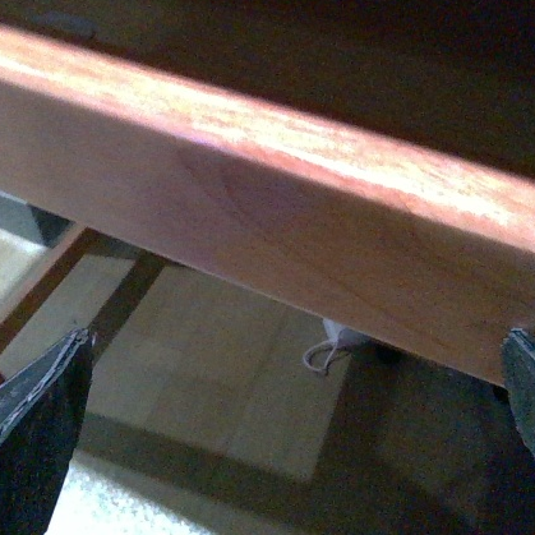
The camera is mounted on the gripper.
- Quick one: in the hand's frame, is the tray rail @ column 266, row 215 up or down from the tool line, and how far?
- 21 mm up.
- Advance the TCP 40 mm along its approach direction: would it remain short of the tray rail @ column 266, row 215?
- No.
